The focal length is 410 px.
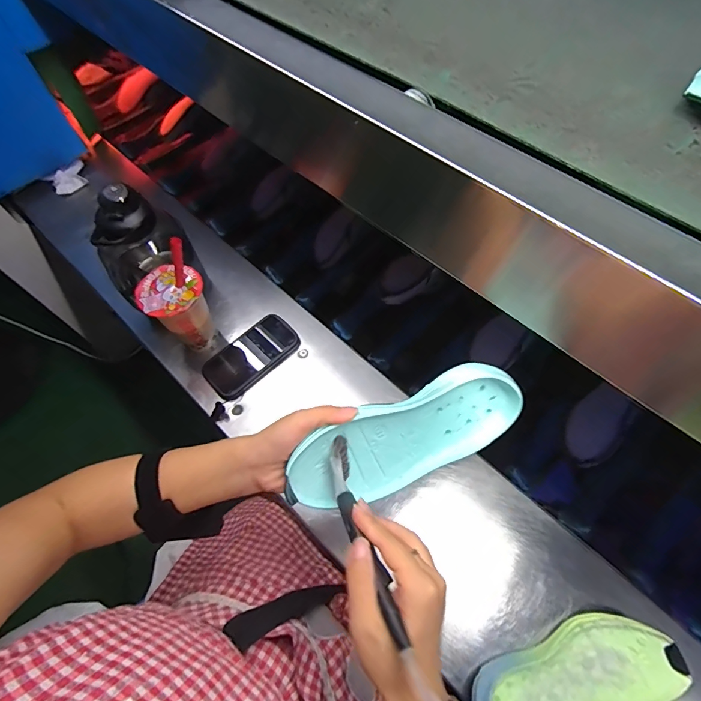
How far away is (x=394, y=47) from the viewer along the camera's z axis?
13.48 inches

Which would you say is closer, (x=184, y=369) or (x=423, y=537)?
(x=423, y=537)

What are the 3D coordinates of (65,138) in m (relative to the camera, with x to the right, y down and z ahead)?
(-0.762, -0.565, 1.084)

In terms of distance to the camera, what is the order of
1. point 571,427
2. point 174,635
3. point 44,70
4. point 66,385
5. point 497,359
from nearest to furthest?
point 174,635
point 571,427
point 497,359
point 44,70
point 66,385

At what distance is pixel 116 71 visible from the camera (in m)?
1.212

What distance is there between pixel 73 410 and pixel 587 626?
1.968 m

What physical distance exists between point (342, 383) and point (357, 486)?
29.7 centimetres

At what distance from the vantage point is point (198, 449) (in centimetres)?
37.9

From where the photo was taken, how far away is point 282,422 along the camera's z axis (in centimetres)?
36.8

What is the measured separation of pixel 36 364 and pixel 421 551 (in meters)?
1.874

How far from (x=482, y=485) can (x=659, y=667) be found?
249 mm

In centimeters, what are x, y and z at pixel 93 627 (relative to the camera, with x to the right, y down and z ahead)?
(-16.7, 18.0, 26.4)

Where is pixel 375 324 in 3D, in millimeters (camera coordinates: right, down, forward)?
(46, -49, 756)

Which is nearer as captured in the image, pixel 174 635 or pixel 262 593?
pixel 174 635

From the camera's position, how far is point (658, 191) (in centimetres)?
25.8

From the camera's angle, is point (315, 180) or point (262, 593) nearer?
point (262, 593)

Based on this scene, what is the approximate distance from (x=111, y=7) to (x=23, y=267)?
2.525 ft

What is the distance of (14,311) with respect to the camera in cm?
117.9

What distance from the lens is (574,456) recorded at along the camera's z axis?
61.0cm

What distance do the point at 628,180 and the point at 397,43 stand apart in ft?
0.724

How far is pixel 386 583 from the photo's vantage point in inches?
10.82

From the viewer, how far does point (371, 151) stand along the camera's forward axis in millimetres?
636

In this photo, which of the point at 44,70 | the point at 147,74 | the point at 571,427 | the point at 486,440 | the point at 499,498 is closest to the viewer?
the point at 486,440
